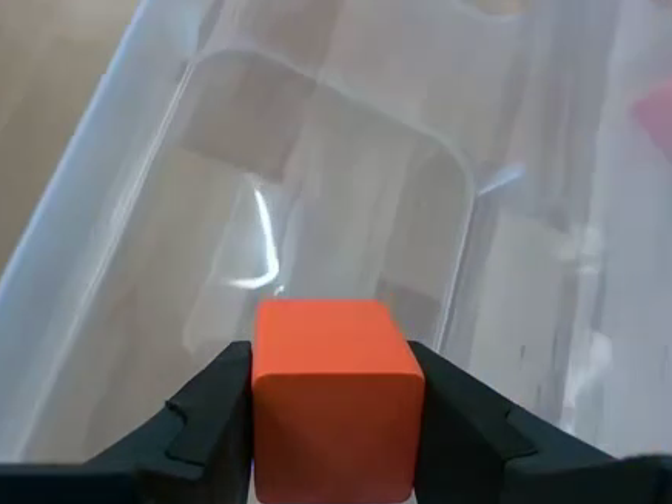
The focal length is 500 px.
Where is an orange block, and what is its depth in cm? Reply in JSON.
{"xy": [335, 369], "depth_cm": 8.2}
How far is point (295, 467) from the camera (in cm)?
8.7
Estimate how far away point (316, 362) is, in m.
0.084
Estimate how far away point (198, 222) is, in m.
0.167
